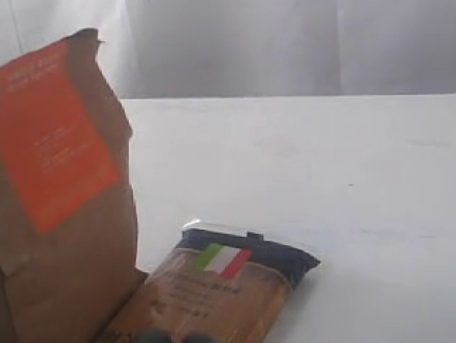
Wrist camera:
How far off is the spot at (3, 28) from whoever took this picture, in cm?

89.1 cm

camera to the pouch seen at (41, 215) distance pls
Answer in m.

0.334 m

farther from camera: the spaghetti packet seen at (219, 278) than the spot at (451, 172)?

no

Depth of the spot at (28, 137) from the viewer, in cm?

33.5 cm

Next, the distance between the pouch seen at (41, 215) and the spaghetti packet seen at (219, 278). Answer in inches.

4.9 in

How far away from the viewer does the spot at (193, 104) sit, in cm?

78.1 cm

